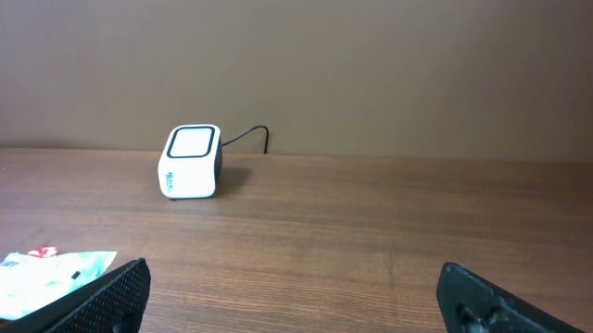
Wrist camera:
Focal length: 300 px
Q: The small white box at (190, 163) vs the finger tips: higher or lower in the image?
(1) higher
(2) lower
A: (1)
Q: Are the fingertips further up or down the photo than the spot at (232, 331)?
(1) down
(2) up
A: (2)
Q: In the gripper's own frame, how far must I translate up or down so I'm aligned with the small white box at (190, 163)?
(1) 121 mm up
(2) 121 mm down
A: (2)
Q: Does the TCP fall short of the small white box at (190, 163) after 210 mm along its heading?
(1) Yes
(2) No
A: (1)
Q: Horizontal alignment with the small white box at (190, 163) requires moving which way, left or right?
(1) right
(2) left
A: (2)
